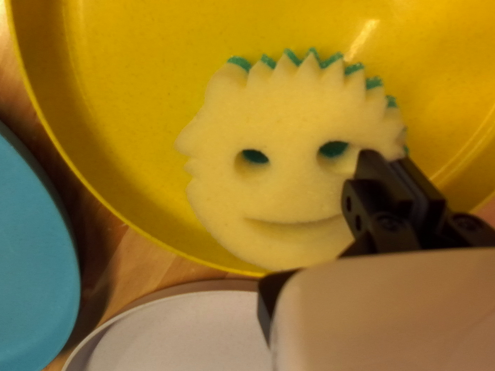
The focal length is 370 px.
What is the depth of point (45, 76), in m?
0.17
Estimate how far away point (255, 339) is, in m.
0.26
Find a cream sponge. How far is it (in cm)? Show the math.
Location: (274, 138)
Endpoints: (226, 249), (342, 59)
Span in the image = sqrt((342 - 226)^2 + (249 - 59)^2) = 223 px
Actual span: about 9.9 cm
Depth = focal length * actual span / span in the image = 370 * 9.9 / 223 = 16.4 cm
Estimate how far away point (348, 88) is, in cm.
14.0
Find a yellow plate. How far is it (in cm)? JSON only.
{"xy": [122, 57], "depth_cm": 17.8}
